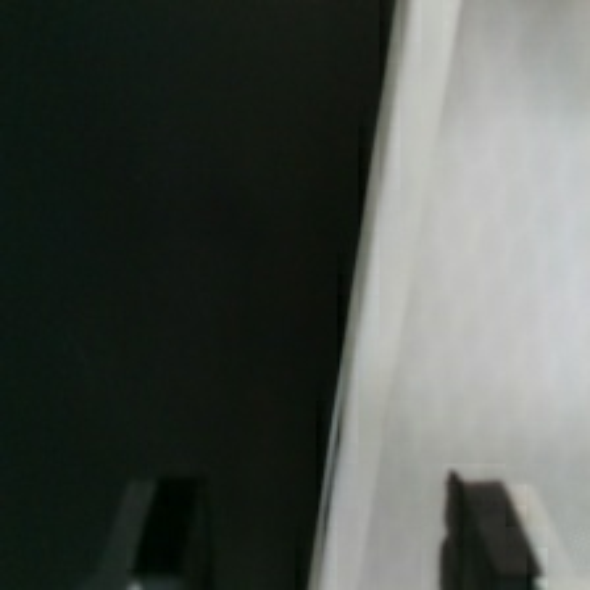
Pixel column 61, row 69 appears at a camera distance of 0.097 meters.
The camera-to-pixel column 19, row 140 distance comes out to 0.101 meters.
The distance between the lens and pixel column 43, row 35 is 0.096 meters.
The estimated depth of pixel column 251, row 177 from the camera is 0.094 meters.
